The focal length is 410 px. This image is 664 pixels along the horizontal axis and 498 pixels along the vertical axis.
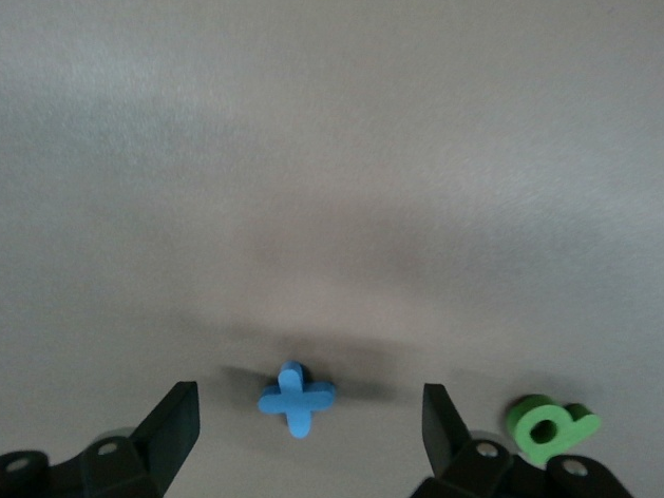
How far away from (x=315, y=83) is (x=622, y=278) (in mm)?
141

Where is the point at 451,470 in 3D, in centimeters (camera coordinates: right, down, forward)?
(2.9, 5.3, 9.6)

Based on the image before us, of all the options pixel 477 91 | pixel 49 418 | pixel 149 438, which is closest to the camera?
pixel 149 438

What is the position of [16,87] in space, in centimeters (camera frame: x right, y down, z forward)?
(-11.2, -5.8, 14.7)

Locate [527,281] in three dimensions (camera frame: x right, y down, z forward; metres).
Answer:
(0.077, 0.013, 0.160)

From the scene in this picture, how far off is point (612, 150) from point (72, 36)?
0.655 feet

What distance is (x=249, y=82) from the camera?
147mm

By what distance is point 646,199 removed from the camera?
15.4cm

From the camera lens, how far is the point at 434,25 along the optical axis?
14.4 centimetres

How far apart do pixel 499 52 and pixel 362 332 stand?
4.55 inches

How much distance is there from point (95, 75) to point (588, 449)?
247mm

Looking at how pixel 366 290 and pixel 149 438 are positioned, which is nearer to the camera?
pixel 149 438

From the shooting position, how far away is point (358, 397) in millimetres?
168

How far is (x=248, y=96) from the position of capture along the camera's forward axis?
0.148m

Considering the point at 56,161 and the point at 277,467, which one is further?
the point at 277,467

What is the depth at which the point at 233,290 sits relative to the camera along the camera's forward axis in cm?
16.0

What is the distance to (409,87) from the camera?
147mm

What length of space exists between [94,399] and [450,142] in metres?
0.175

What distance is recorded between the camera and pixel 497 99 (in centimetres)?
14.8

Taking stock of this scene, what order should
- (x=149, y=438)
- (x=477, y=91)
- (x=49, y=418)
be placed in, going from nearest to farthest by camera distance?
(x=149, y=438)
(x=477, y=91)
(x=49, y=418)

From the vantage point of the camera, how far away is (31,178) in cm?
15.2

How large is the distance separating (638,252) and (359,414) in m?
0.128

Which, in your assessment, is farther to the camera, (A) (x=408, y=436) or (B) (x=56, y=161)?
(A) (x=408, y=436)
